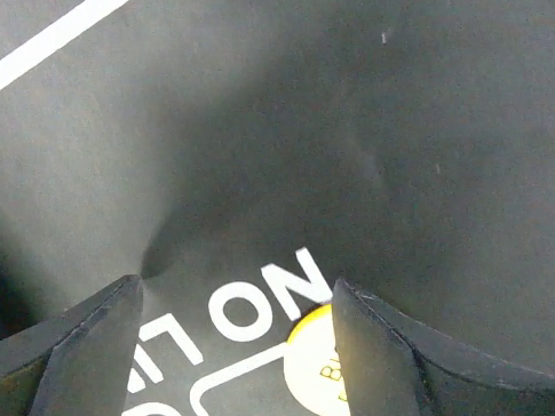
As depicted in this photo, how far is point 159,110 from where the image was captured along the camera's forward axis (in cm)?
13.2

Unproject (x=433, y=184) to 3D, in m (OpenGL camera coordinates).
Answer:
(0.048, 0.007, -0.142)

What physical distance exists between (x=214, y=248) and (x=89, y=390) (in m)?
0.06

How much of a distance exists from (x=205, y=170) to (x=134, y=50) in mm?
40

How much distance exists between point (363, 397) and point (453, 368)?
41 millimetres

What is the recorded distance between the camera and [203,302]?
0.507ft

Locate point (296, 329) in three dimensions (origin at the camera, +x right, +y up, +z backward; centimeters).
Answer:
(0.7, -4.3, -15.8)

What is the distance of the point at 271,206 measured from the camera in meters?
0.14

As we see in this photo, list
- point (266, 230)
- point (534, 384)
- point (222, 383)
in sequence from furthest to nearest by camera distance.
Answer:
point (222, 383)
point (266, 230)
point (534, 384)

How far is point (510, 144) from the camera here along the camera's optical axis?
0.14 meters

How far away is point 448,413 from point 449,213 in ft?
0.29

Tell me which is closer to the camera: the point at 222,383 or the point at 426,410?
the point at 426,410

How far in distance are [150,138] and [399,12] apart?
0.257 ft

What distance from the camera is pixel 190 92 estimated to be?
130mm

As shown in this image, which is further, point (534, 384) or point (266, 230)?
point (266, 230)

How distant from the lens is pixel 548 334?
0.533 ft

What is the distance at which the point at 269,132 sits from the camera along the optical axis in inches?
5.31

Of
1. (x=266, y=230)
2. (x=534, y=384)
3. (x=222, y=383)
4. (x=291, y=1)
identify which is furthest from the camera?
(x=222, y=383)

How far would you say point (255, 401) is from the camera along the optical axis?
170 mm

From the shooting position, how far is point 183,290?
0.501ft

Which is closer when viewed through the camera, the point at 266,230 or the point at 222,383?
the point at 266,230

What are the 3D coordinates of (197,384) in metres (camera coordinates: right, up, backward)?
(-0.031, -0.067, -0.167)

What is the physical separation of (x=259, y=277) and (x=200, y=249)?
0.86 inches
